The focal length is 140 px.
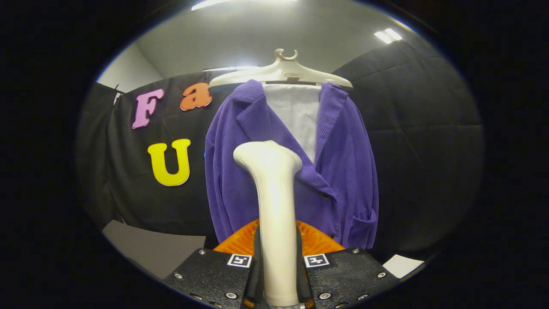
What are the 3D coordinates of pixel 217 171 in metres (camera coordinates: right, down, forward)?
(-0.104, 0.022, 0.223)

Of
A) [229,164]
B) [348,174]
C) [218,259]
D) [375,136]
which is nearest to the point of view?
[218,259]

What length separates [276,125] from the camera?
228 millimetres

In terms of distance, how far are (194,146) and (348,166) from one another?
77.0 cm

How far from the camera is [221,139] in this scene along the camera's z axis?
0.228 m

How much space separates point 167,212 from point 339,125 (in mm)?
941

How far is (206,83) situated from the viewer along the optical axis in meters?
0.738

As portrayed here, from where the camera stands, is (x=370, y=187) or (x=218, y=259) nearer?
(x=218, y=259)

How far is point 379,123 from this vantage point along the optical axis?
0.567 metres

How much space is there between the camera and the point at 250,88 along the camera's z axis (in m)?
0.226

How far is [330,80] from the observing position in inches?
11.72

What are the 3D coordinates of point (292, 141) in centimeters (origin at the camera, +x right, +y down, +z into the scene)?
(2.4, -3.6, 23.3)

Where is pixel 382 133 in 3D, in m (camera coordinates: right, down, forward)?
(0.532, -0.157, 0.562)

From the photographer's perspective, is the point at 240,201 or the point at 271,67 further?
the point at 271,67

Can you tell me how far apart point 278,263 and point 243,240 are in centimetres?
3.5

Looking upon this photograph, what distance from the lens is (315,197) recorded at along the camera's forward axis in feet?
0.784

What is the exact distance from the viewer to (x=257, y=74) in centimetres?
26.0

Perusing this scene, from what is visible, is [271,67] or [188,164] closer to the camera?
[271,67]

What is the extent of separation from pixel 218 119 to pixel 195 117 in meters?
0.649

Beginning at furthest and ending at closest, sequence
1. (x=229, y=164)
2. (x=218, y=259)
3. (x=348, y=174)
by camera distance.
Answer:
(x=348, y=174) > (x=229, y=164) > (x=218, y=259)

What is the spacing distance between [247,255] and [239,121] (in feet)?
0.673

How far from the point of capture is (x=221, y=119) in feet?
0.746

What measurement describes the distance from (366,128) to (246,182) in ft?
2.446
